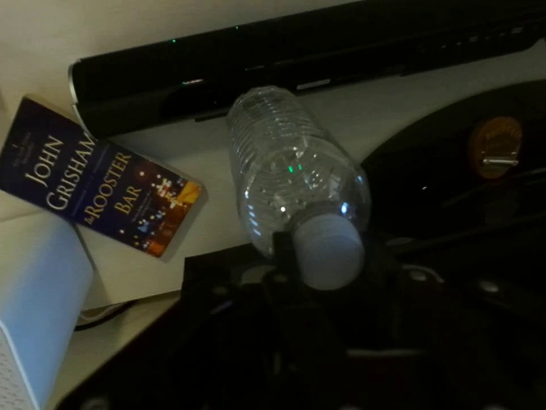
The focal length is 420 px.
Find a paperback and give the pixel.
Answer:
(96, 179)

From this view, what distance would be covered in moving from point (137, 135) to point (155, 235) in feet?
0.38

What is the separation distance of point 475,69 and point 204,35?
0.29 m

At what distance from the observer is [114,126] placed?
1.188 ft

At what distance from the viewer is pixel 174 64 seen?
35.4 cm

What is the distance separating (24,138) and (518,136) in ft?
1.67

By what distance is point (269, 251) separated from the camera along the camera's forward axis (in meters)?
0.18

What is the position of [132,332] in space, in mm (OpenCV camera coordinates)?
(-188, 171, 549)

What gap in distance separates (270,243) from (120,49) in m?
0.31

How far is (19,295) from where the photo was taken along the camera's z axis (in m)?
0.34

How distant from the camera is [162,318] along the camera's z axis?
0.343ft

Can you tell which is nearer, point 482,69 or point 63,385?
point 482,69

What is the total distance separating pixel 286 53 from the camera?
0.35 meters

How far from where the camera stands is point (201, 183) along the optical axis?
47.5 centimetres

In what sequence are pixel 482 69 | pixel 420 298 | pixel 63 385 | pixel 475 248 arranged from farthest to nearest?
pixel 63 385
pixel 482 69
pixel 475 248
pixel 420 298

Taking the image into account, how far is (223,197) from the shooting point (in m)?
0.49

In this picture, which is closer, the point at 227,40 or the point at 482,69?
the point at 227,40

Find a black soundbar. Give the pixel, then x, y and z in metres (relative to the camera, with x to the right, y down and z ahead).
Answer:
(318, 54), at (0.038, -0.126, 0.352)

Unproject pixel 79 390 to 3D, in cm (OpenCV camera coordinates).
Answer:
(-3.8, 3.7, 8.0)
